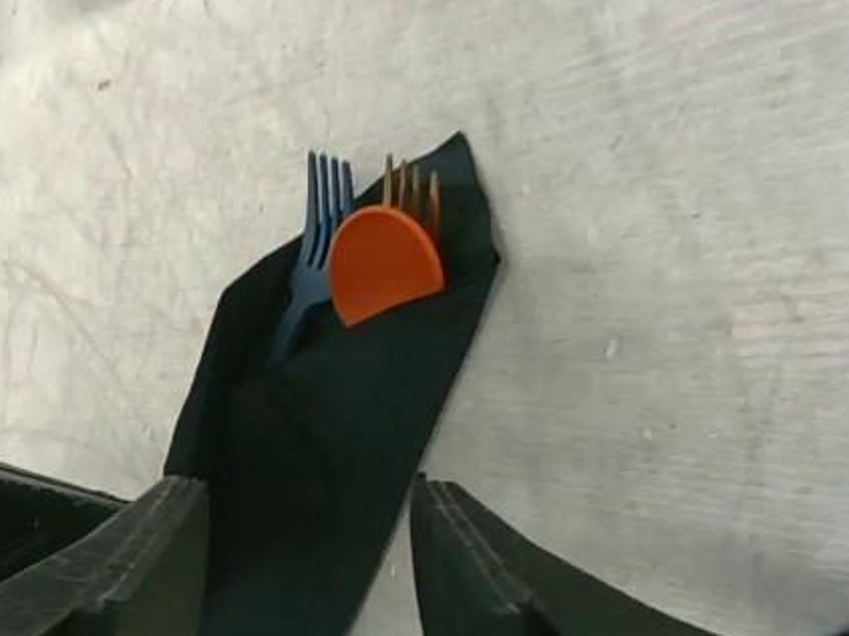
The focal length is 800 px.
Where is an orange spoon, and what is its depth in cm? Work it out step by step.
Location: (383, 266)
Edges: (358, 210), (396, 305)
Size in pixels = √((396 − 358)² + (305 − 210)²) = 102 px
Actual size ≈ 2.9 cm
Distance from the camera = focal length × actual size / size in pixels = 800 × 2.9 / 102 = 22.7 cm
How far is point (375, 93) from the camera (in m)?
0.255
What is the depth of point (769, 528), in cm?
17.0
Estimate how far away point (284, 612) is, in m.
0.257
